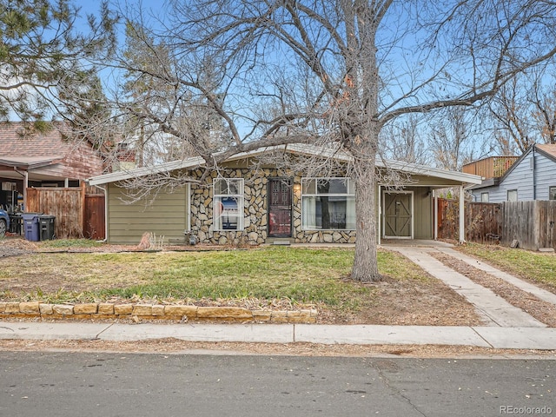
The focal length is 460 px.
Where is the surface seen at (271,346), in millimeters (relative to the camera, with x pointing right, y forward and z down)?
(-83, 5883, 1751)

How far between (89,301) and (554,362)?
21.1 ft

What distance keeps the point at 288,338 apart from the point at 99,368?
2.36 metres

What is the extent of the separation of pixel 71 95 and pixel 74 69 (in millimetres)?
808

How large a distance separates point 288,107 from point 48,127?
5.61 m

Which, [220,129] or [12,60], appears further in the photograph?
[220,129]

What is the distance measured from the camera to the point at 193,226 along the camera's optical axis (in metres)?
16.2

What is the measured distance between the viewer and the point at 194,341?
19.7 ft

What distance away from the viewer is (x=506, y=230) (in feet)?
56.3

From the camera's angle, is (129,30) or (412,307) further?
(129,30)

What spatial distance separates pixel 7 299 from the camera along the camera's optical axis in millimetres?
7438

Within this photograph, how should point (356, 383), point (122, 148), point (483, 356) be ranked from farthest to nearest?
1. point (122, 148)
2. point (483, 356)
3. point (356, 383)

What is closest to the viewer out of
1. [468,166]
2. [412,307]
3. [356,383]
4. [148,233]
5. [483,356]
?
[356,383]

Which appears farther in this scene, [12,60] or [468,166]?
[468,166]

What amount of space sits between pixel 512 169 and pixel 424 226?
21.1 ft

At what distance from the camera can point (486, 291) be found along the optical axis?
8.84m

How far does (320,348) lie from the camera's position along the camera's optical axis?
18.9ft

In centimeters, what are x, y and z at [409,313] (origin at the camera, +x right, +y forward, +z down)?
(202, 710, 161)

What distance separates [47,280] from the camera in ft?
30.2

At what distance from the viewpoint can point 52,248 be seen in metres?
14.3

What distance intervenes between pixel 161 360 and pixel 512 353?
13.8ft

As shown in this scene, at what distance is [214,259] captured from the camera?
12070 millimetres

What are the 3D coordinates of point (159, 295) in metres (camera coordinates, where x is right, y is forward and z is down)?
(-1.95, 7.62, 1.44)
